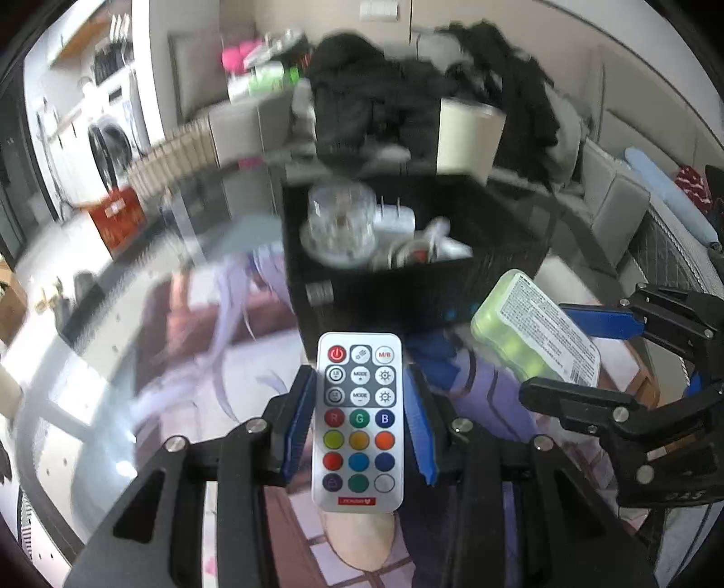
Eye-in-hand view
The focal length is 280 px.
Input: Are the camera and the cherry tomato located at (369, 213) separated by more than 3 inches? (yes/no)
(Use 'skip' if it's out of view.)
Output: skip
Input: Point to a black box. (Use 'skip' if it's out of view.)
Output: (407, 289)
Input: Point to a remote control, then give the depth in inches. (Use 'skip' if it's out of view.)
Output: (360, 421), 4.3 inches
